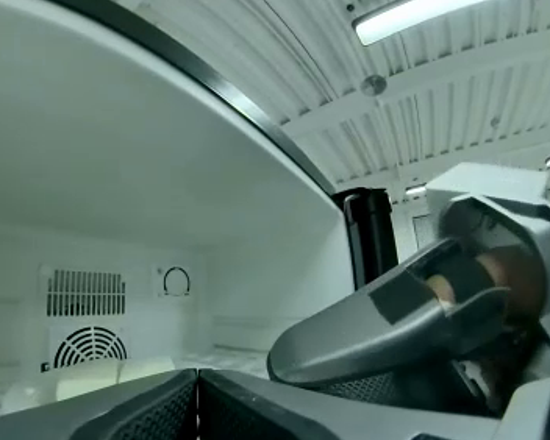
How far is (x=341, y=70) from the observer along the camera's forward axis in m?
2.654

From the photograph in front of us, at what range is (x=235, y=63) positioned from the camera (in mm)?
2311

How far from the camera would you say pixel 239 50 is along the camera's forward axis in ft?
7.194

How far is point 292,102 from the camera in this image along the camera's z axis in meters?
3.039

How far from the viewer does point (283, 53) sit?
2342mm

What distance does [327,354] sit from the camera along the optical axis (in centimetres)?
9.1

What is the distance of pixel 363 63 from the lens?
2.564 meters

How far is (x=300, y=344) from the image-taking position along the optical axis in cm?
10.0
